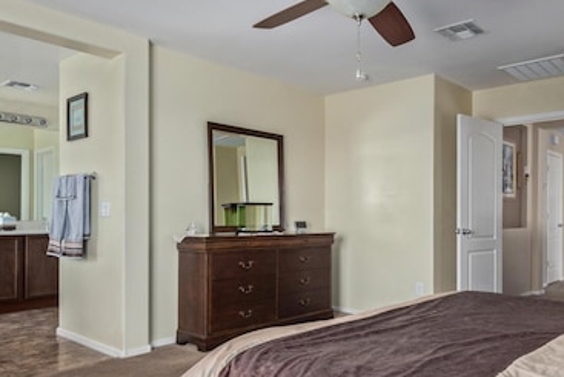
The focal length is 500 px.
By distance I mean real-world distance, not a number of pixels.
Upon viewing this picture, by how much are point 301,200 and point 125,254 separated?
1.96 metres

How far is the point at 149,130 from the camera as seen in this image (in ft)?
13.4

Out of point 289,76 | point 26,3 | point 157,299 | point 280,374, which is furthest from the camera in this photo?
point 289,76

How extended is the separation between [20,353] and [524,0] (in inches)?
168

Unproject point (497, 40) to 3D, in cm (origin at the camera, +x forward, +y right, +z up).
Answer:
(367, 161, 110)

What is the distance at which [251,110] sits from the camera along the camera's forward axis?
15.8 ft

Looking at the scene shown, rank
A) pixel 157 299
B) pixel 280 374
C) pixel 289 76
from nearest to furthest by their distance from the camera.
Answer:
pixel 280 374
pixel 157 299
pixel 289 76

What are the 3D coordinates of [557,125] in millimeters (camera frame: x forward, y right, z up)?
(6793, 3902, 899)

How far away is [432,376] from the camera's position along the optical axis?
124 centimetres

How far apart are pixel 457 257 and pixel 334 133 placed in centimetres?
187

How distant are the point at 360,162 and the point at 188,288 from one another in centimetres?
217

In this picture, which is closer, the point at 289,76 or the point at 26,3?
the point at 26,3

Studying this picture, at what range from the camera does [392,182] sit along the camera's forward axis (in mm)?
4842

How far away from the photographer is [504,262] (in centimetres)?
586

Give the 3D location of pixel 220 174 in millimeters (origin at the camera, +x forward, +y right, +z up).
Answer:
(4524, -519, 114)

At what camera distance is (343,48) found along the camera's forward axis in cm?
397

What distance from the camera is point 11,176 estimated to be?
6609 millimetres

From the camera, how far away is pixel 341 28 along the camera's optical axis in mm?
3555

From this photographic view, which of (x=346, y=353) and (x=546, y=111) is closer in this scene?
(x=346, y=353)

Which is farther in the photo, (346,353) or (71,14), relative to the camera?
(71,14)

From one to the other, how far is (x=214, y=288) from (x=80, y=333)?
126 cm

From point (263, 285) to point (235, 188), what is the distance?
94cm

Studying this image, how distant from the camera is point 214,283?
3857 mm
